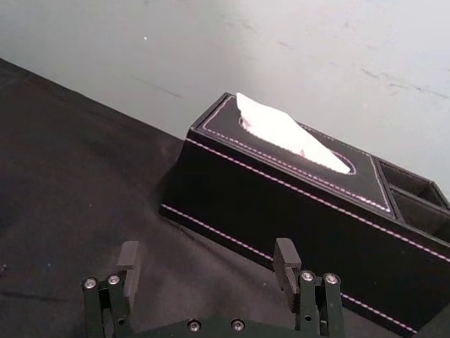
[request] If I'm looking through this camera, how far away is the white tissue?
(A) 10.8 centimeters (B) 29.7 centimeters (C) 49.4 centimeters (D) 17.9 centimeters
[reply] (B) 29.7 centimeters
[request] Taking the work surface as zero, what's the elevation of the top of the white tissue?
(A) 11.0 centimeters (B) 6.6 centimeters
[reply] (A) 11.0 centimeters
